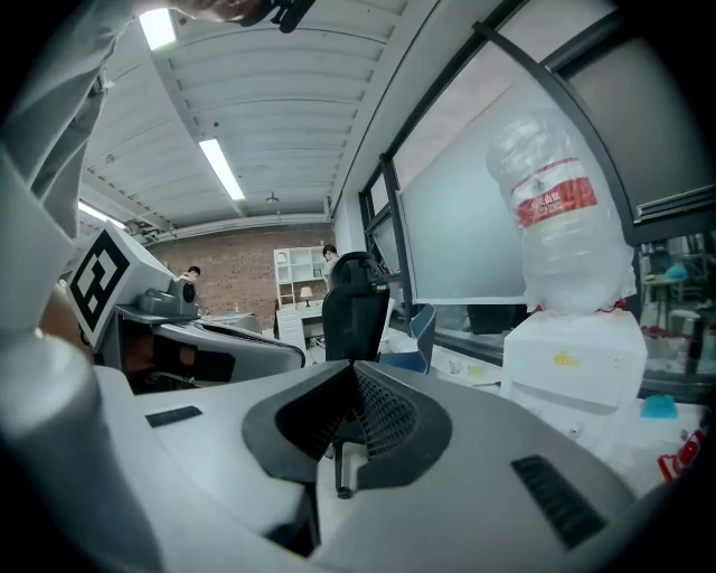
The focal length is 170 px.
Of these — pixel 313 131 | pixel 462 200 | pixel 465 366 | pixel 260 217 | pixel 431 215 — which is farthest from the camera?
pixel 260 217

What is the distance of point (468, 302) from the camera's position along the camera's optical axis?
44.95 inches

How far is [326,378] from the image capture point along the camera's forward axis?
0.080m

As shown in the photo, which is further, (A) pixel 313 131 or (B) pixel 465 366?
(A) pixel 313 131

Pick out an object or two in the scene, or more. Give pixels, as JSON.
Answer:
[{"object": "dispenser", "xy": [571, 364]}]

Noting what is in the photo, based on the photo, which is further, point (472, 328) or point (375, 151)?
point (375, 151)

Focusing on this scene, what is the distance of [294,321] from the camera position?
9.081 ft

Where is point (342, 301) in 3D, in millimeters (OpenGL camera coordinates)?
(-36, -64, -533)

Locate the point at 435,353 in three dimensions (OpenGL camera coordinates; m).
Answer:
(0.665, -0.584, -1.241)

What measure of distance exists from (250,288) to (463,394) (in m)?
3.745

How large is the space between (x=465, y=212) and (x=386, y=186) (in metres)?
1.126

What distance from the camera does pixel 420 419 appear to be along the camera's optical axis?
48 millimetres

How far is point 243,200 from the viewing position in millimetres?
2668

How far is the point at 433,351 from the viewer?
1269 millimetres

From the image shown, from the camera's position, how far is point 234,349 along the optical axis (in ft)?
0.296

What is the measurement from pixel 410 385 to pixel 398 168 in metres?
2.241

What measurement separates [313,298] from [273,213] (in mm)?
2082

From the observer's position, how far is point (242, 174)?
2.015 meters
